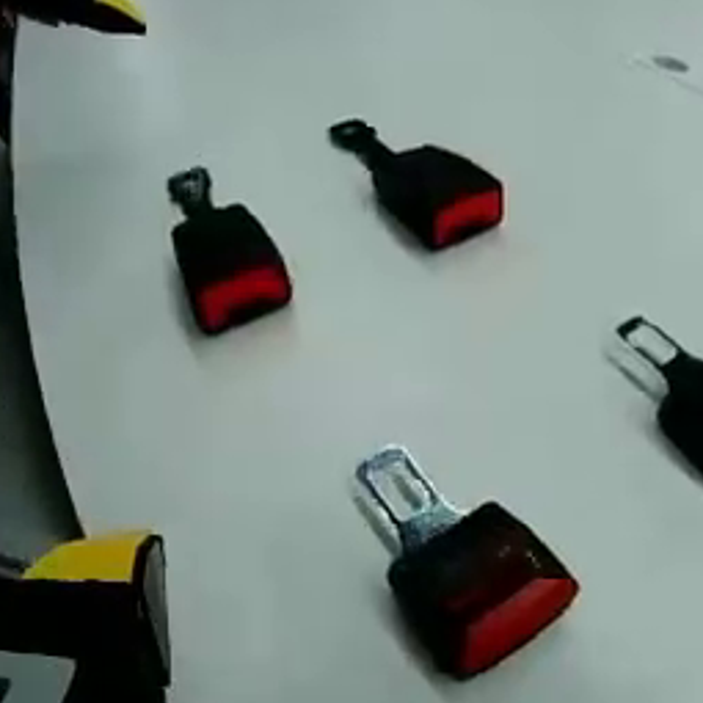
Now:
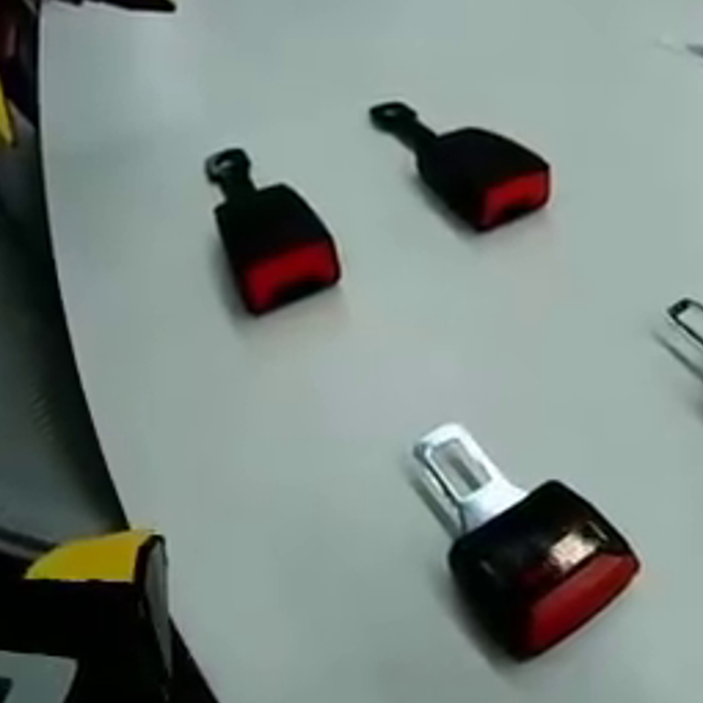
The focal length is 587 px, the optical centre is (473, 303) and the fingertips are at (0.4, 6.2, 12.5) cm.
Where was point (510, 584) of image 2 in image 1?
[448, 605]
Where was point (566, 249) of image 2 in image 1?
[521, 267]
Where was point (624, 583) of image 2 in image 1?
[563, 604]
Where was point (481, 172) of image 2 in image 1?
[437, 190]
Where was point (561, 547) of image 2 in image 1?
[497, 568]
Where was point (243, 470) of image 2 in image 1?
[196, 489]
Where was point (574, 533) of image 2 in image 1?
[511, 555]
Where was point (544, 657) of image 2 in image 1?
[483, 677]
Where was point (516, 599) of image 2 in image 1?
[455, 620]
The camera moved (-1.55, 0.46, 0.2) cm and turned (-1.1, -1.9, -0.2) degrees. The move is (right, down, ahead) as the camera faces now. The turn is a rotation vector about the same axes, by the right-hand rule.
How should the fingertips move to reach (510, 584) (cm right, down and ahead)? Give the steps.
Match in image 1: (448, 605)
Lens distortion: too large to triangulate
Depth ≈ 17.3 cm
Right of the camera ≈ 1.2 cm
Down from the camera ≈ 9.0 cm
Offset = (right, down, depth) − fingertips = (1.2, 9.0, 17.3) − (0.4, 6.2, 12.5) = (0.8, 2.8, 4.8) cm
Between the fingers? no
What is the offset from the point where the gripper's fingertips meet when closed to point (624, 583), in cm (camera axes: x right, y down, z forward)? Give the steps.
Match in image 1: (563, 604)
Lens distortion: too large to triangulate
Depth ≈ 18.5 cm
Right of the camera ≈ 5.3 cm
Down from the camera ≈ 9.9 cm
Offset = (right, down, depth) − fingertips = (5.3, 9.9, 18.5) − (0.4, 6.2, 12.5) = (4.9, 3.7, 6.0) cm
Between the fingers? no
